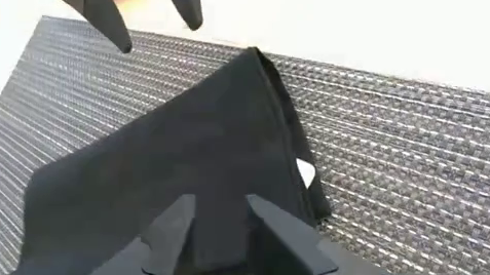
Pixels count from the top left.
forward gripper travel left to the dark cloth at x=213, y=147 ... 119 millimeters
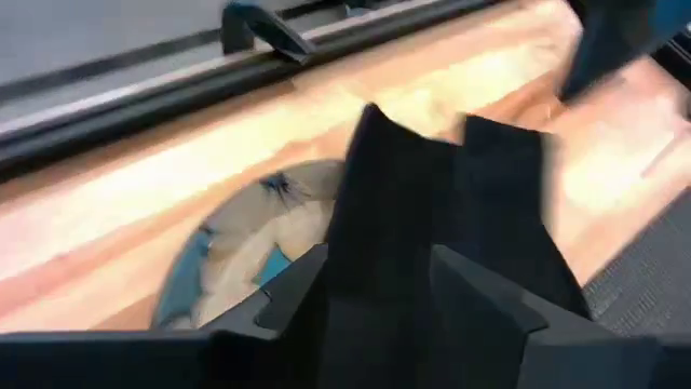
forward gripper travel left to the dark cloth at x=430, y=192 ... 150 millimeters
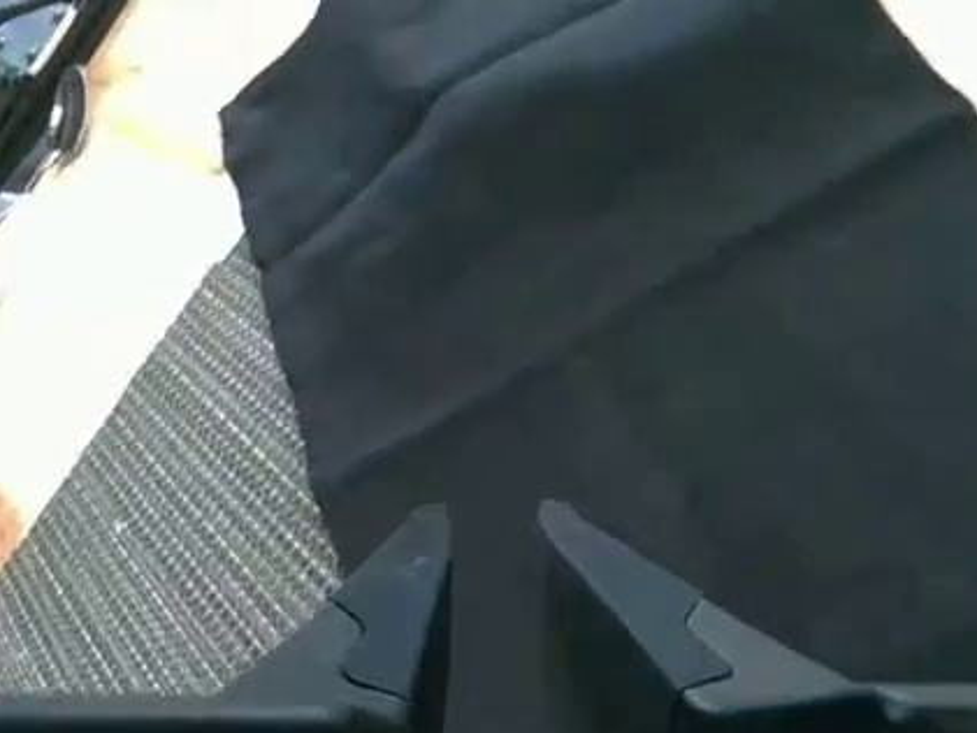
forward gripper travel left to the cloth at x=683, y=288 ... 140 millimeters
